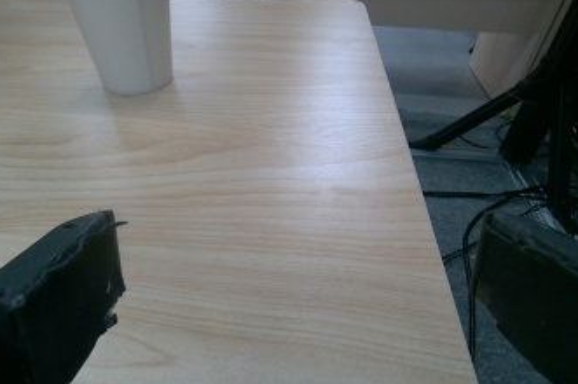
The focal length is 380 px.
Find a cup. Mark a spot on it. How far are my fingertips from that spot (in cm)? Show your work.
Where the fingertips would meet: at (294, 233), depth ≈ 11.2 cm
Cup: at (123, 20), depth ≈ 23.8 cm
Forward = object depth − fingertip depth = 23.8 − 11.2 = 12.6 cm
Right of the fingertips ≈ -9.8 cm
Down from the fingertips ≈ -12.5 cm
Distance = √(forward² + right² + down²) = √(12.6² + (-9.8)² + (-12.5)²) = 20.3 cm
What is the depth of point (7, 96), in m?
0.277
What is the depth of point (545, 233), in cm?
7.6
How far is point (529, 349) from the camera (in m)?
0.074
